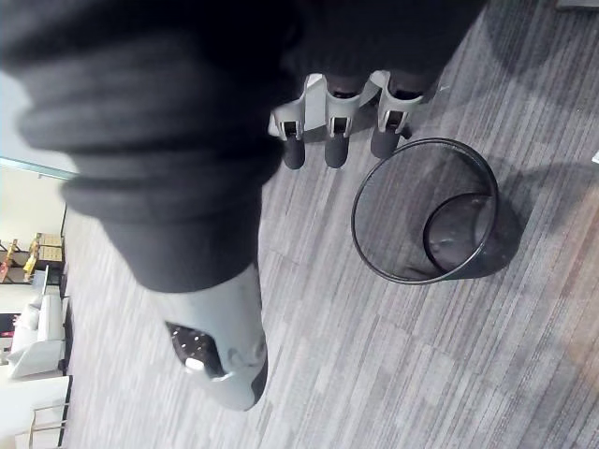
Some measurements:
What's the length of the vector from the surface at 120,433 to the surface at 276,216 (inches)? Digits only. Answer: 84.0
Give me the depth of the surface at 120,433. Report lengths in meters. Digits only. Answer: 2.026
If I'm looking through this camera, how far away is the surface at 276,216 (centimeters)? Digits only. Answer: 108.4
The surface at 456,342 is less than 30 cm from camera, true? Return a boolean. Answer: False
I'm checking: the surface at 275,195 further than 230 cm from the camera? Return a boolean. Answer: False
